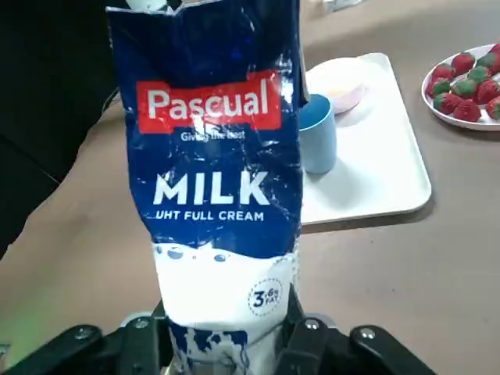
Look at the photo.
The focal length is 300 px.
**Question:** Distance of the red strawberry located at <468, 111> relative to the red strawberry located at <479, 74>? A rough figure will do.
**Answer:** Looks like 3 inches.

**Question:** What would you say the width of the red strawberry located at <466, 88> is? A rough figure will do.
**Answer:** Best guess: 1 inch.

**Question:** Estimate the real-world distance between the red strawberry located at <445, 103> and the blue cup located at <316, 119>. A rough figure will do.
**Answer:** ~7 inches

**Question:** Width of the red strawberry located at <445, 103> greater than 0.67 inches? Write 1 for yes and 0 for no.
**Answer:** 1

